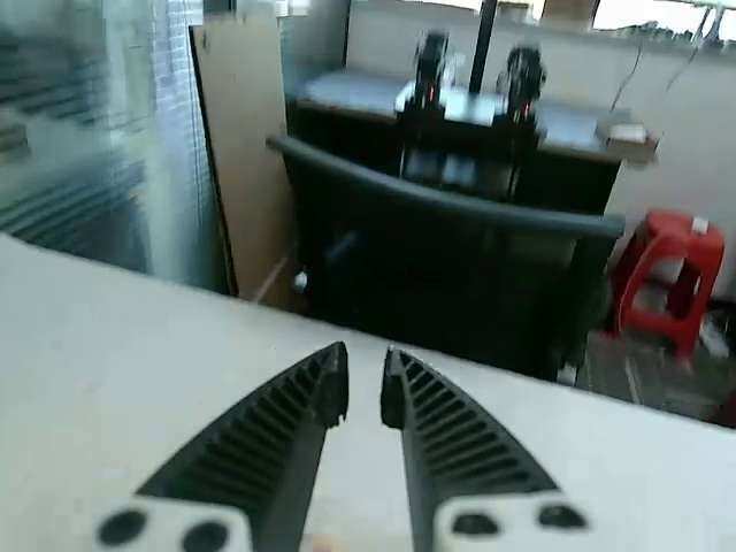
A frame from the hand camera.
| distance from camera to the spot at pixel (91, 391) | 0.51 m. |
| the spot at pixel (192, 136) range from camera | 1.31 m. |
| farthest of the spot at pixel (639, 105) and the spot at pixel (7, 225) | The spot at pixel (639, 105). |
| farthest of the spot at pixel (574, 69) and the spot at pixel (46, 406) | The spot at pixel (574, 69). |
